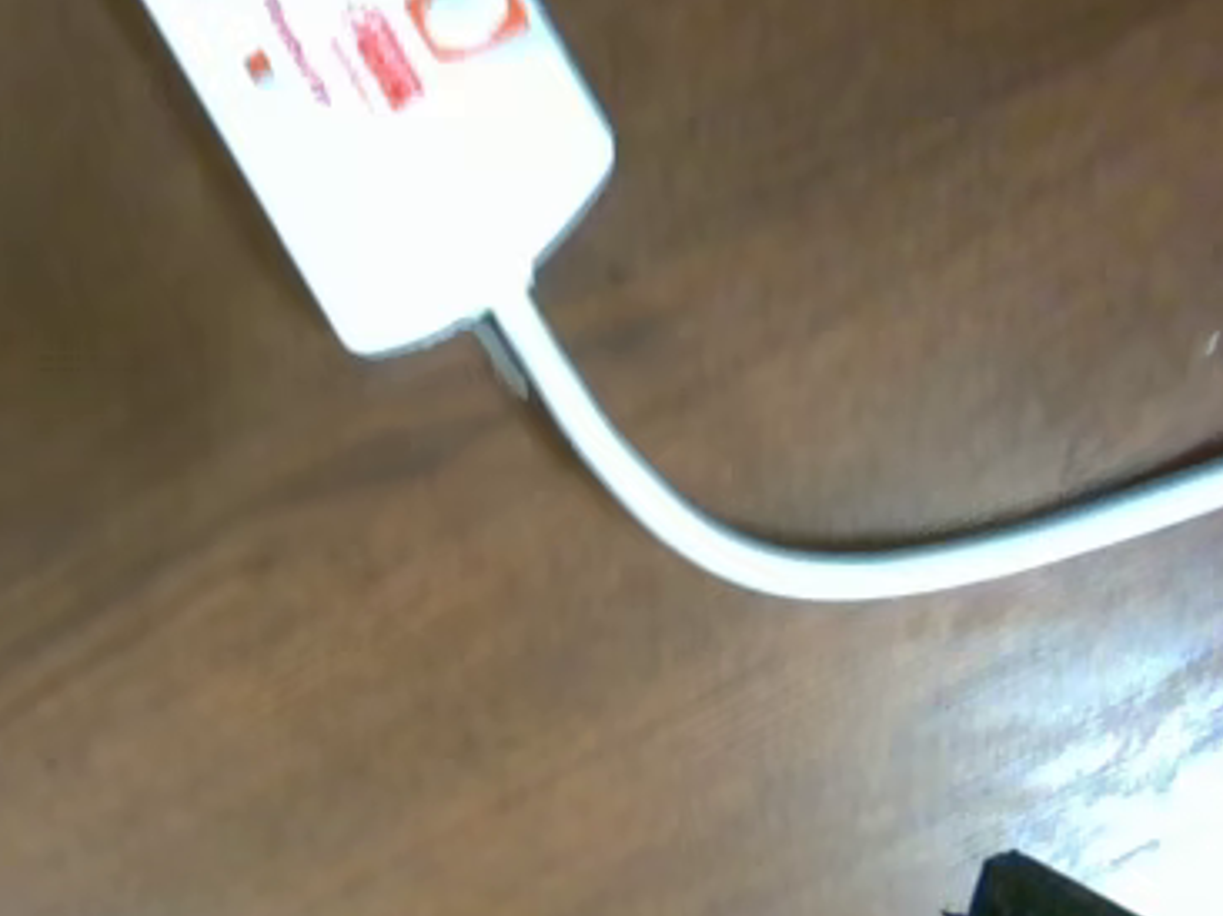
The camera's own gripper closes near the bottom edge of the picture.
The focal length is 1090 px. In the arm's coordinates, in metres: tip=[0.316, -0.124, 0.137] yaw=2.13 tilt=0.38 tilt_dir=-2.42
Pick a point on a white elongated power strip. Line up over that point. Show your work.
White elongated power strip: at (355, 31)
Where the gripper would land: (501, 625)
Error right in the image ≈ -0.027 m
Error up in the image ≈ 0.119 m
Image right, in the arm's axes = (cos(yaw), sin(yaw)) = (cos(2.13), sin(2.13)) = (-0.531, 0.848)
Image up, in the arm's axes = (-sin(yaw), cos(yaw)) = (-0.848, -0.531)
Move = error right · image right + error up · image up = -0.027 · (-0.531, 0.848) + 0.119 · (-0.848, -0.531) = (-0.087, -0.086) m
New position = tip + move = (0.316, -0.124) + (-0.087, -0.086) = (0.229, -0.210) m
Distance to move = √((-0.087)² + (-0.086)²) = 0.122 m
Lined up before the move (within 0.02 m)? 0.122 ≥ 0.02, so no
